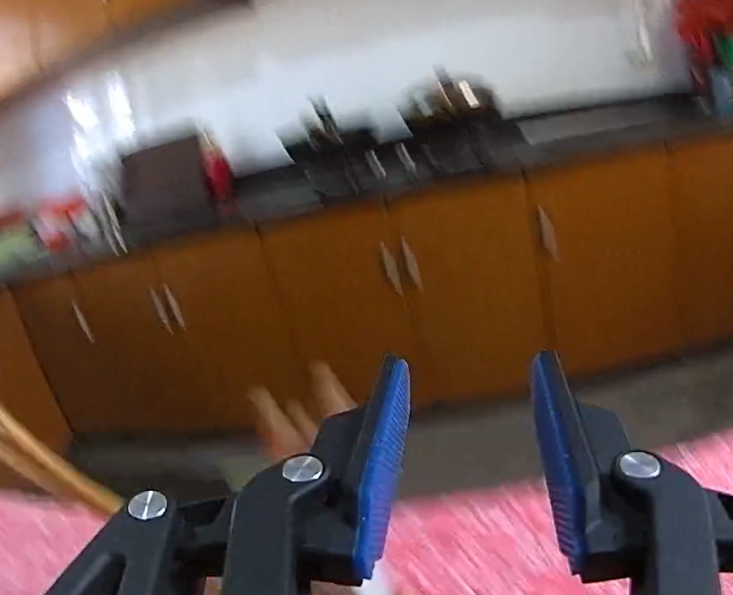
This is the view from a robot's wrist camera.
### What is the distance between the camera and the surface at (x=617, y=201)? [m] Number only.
1.28

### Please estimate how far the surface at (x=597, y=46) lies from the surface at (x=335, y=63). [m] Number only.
0.98

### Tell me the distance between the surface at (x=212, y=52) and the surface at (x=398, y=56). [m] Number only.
0.74

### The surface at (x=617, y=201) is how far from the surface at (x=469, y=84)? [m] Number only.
0.57

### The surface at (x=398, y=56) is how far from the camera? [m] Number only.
1.74

